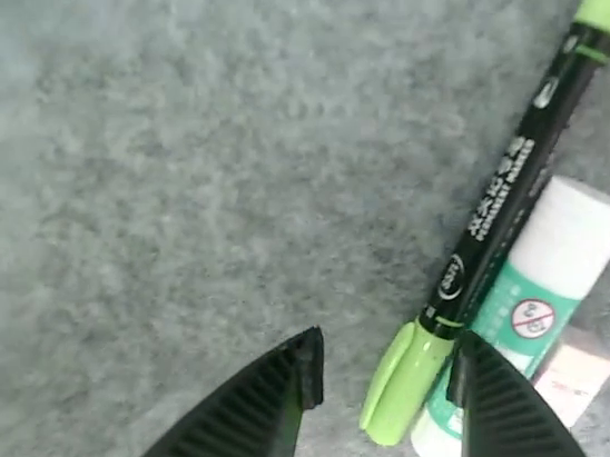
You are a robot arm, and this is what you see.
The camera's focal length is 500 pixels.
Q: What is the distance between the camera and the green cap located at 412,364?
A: 5.3 inches.
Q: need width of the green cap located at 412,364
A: 0.6 inches.
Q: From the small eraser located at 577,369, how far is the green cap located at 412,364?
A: 1.6 inches.
